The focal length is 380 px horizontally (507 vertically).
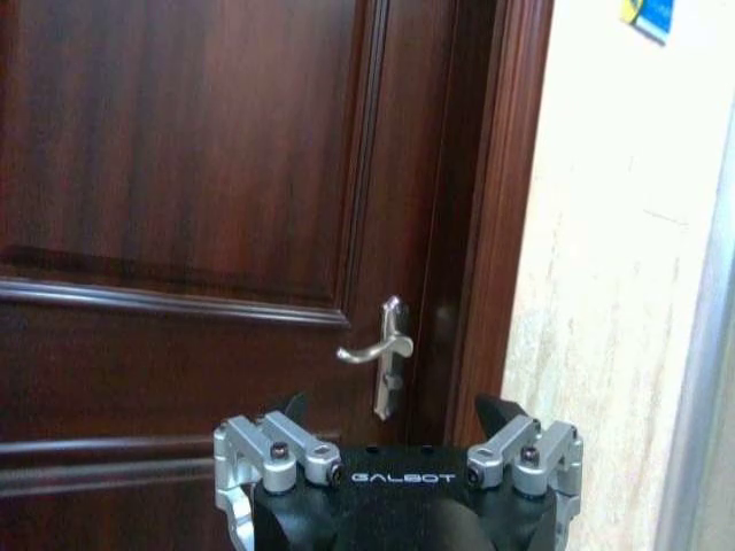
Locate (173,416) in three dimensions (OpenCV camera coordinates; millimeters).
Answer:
(-259, 138, 487)

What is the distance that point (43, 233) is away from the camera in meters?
0.425

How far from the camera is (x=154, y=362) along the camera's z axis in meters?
0.473

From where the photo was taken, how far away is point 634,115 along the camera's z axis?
0.622 m

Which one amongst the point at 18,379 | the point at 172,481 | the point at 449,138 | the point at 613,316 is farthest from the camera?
the point at 613,316

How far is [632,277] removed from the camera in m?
0.655

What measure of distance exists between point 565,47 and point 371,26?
29.1 cm

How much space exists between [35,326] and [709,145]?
1089 mm

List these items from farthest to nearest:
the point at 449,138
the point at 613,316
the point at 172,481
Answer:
the point at 613,316
the point at 449,138
the point at 172,481

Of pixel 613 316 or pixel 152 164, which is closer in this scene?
pixel 152 164

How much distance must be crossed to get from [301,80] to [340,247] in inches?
7.11

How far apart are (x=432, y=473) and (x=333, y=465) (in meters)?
0.035

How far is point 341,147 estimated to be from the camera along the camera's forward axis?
540 millimetres

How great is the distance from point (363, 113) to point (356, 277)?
181 mm

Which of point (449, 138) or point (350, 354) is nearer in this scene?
point (350, 354)

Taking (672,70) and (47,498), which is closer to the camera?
(47,498)

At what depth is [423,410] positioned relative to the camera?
1.907ft

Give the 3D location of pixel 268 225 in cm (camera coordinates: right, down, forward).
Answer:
(-14.2, -5.2, 51.4)

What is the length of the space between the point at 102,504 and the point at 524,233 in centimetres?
61.4

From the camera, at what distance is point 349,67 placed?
1.752ft

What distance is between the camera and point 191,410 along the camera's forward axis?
1.620ft

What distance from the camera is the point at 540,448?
0.461 feet

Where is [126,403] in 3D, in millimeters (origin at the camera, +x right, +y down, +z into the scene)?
(-307, 121, 466)
